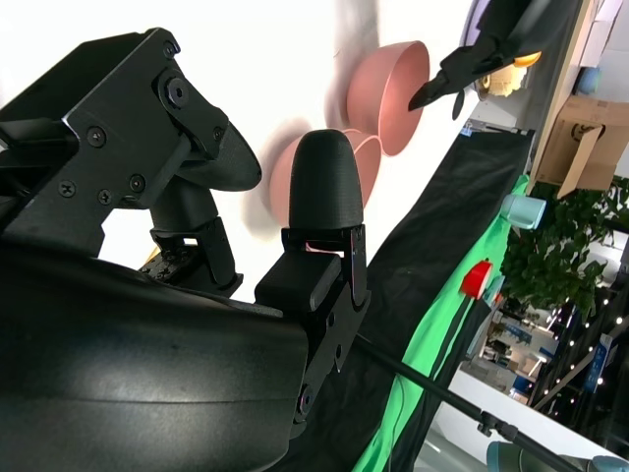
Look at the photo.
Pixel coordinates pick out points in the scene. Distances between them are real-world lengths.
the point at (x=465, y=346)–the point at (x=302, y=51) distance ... 122.3 cm
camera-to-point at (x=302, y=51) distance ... 33.7 cm
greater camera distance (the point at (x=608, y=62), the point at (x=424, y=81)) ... the point at (x=608, y=62)
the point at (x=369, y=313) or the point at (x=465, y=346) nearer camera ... the point at (x=369, y=313)
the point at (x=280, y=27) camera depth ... 30.6 cm
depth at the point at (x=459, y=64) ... 33.2 cm
